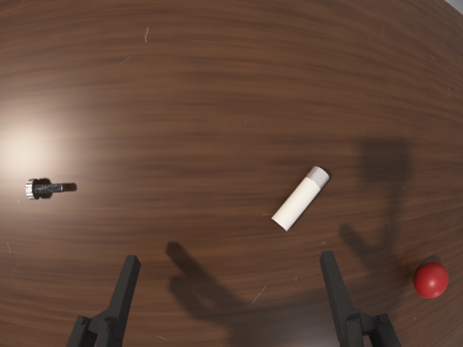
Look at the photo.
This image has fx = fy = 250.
Seen from the wrist camera, the ball is offset from the fingertips by 202 mm to the right.
From the hand's current position, the point at <182, 180> is to the left.
The axial distance from the jaws to the bolt is 22 mm.
